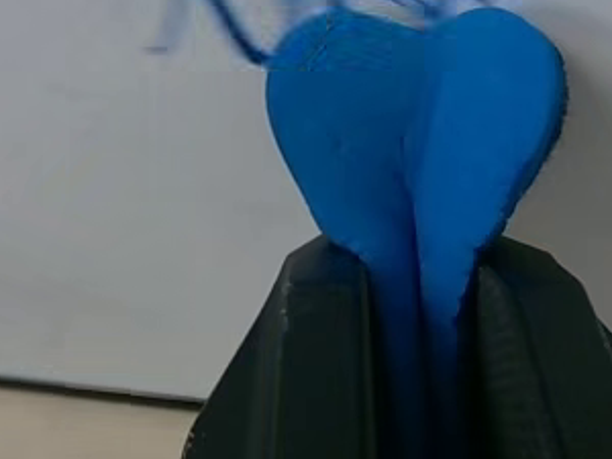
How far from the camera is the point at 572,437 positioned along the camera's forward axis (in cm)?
6.3

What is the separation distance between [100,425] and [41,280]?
0.04 meters

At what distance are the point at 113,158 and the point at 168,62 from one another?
0.02 m

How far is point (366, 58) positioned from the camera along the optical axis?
0.09 meters

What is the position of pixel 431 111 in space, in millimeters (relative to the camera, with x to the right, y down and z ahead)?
(14, -13, 89)

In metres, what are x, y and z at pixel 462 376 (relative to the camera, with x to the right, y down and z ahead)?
(0.015, 0.014, 0.080)

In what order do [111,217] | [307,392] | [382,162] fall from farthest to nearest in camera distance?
[111,217]
[382,162]
[307,392]

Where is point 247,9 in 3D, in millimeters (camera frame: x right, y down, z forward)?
(-7, -27, 97)

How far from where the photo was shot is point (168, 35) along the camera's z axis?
10.2 cm

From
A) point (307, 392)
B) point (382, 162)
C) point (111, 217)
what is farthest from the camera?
point (111, 217)

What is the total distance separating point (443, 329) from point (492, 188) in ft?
0.05

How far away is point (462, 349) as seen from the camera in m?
0.08

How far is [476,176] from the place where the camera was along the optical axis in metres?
0.09

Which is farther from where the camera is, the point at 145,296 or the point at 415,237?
the point at 145,296

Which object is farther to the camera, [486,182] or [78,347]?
[78,347]

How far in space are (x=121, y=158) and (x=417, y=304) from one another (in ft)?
0.18

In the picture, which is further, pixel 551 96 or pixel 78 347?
pixel 78 347

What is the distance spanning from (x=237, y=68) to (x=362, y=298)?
0.136 ft

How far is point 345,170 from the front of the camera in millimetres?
89

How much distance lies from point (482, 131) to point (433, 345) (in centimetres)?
2.4

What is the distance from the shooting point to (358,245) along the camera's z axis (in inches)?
3.33

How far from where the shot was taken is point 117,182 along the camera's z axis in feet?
0.40

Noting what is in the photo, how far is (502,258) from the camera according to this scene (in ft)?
0.27
